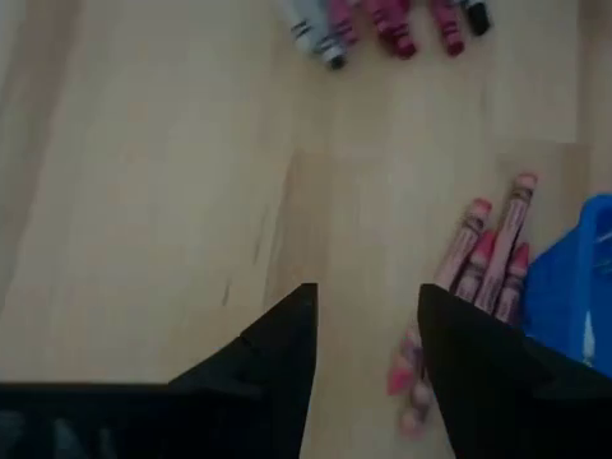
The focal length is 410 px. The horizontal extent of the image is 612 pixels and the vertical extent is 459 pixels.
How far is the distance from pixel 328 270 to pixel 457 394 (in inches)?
3.98

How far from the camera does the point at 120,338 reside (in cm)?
17.5

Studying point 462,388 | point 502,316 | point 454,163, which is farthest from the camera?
point 454,163

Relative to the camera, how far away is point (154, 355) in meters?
0.173

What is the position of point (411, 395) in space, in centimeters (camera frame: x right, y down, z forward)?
(4.3, 6.8, 16.5)

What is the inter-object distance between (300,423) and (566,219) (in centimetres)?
16.2

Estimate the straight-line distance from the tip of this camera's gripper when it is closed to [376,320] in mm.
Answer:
69

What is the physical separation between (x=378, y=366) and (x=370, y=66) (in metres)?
0.138

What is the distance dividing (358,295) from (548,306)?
73mm

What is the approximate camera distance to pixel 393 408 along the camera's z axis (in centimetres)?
16.7

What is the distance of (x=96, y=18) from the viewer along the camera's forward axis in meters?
0.204

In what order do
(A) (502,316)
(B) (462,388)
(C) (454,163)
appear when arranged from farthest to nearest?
1. (C) (454,163)
2. (A) (502,316)
3. (B) (462,388)

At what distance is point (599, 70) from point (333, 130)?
0.449 ft

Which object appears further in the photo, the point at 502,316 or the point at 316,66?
the point at 316,66

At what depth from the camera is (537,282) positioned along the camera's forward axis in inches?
6.23

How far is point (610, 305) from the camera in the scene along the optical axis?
0.170 metres

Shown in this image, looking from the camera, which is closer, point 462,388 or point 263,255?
point 462,388

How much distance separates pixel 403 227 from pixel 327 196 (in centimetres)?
3.7

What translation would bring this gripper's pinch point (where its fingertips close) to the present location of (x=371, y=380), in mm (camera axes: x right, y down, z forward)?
(10, 43, 61)

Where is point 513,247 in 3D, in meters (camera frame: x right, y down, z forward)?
(0.090, 0.008, 0.173)

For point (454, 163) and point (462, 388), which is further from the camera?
point (454, 163)

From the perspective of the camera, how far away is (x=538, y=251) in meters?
0.178

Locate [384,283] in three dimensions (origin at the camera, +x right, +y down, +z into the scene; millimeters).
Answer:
(34, 23, 177)

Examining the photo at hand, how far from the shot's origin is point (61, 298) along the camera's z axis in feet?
0.586

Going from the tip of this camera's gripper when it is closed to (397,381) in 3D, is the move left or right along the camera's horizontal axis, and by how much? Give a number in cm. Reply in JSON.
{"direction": "right", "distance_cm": 1.9}

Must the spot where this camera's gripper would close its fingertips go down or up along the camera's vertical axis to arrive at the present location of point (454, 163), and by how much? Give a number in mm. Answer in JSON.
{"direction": "up", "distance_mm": 50}

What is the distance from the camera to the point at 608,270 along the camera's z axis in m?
0.161
